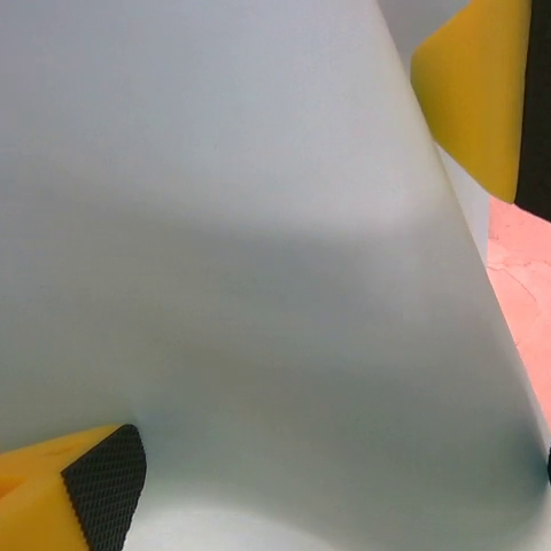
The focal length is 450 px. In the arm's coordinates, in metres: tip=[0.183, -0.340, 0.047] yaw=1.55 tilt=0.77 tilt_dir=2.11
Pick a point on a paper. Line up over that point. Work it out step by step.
Paper: pixel (233, 253)
Where the gripper would land: (305, 426)
Error right in the picture: about -0.015 m
Error up in the picture: about 0.041 m
Picture right, in the arm's axes = (cos(yaw), sin(yaw)) = (cos(1.55), sin(1.55)) = (0.021, 1.000)
Picture up, in the arm's axes = (-sin(yaw), cos(yaw)) = (-1.000, 0.021)
Move = error right * picture right + error up * picture up = -0.015 * (0.021, 1.000) + 0.041 * (-1.000, 0.021) = (-0.041, -0.014) m
New position = tip + move = (0.183, -0.340) + (-0.041, -0.014) = (0.142, -0.354) m
Distance to move = sqrt((-0.041)^2 + (-0.014)^2) = 0.043 m
Lined up already (within 0.02 m)? 0.043 >= 0.02, so no
